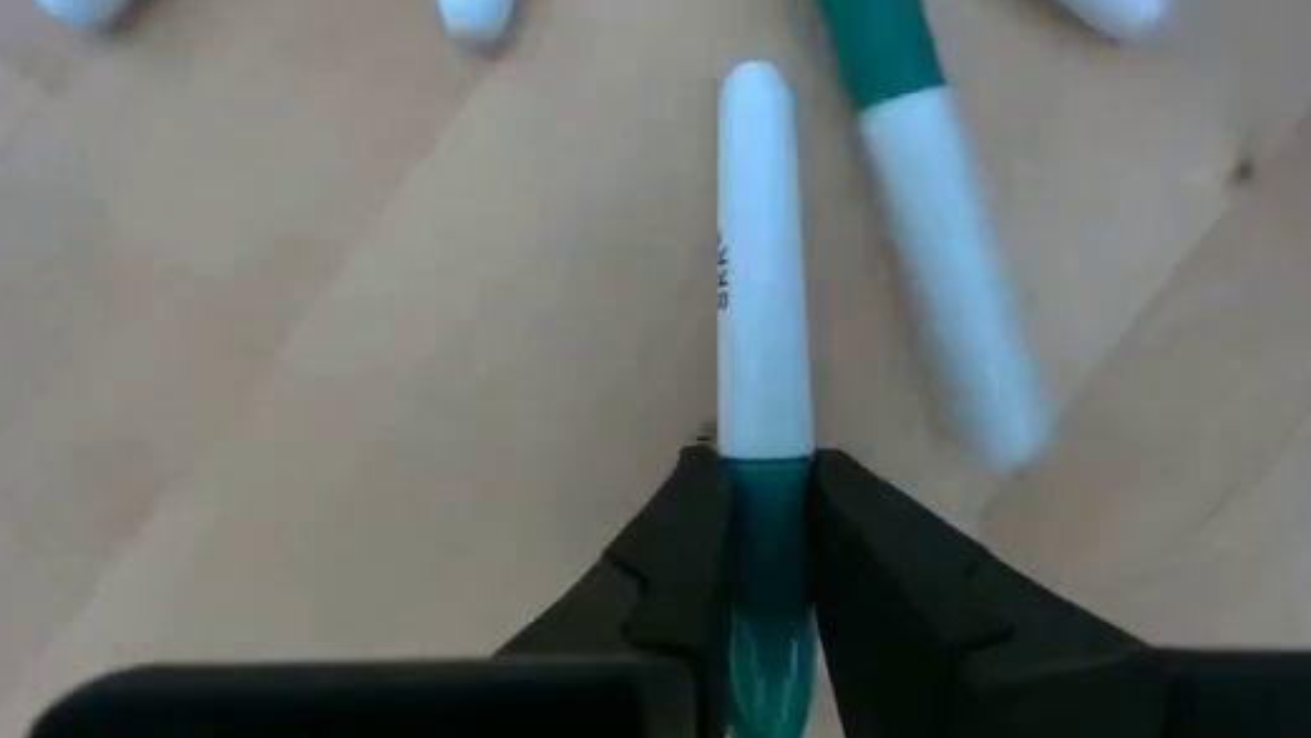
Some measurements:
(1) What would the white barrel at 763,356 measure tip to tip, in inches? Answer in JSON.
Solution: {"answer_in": 1.9}
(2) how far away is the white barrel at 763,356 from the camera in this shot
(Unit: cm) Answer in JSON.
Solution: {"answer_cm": 9.5}
